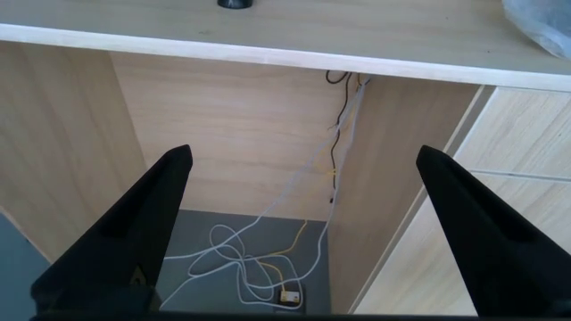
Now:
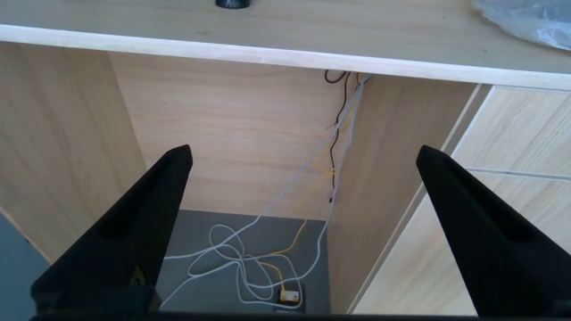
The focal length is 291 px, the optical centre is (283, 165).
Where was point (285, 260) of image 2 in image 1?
[285, 261]
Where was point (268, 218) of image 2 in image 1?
[269, 218]
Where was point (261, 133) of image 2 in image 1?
[262, 133]
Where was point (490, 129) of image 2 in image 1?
[493, 131]
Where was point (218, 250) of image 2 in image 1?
[218, 250]
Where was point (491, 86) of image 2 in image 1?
[494, 87]
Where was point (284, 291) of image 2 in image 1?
[284, 291]
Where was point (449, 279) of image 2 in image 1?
[450, 281]
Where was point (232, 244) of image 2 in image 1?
[232, 245]
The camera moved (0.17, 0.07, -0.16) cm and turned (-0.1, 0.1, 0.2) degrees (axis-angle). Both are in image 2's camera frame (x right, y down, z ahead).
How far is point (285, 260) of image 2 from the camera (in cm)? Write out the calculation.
Match in image 1: (285, 261)
Lens distortion: small
Corrected for the turn = (285, 261) rotated by (0.1, -0.1, -0.2) degrees = (285, 260)
Shift in x = 285 − 285 = 0 px, too small to triangulate
Depth by eye ≈ 108.6 cm
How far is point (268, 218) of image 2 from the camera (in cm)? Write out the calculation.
Match in image 1: (269, 218)
Lens distortion: small
Corrected for the turn = (269, 218) rotated by (0.1, -0.1, -0.2) degrees = (269, 218)
Shift in x = 269 − 268 = 1 px, too small to triangulate
Depth by eye ≈ 119.2 cm
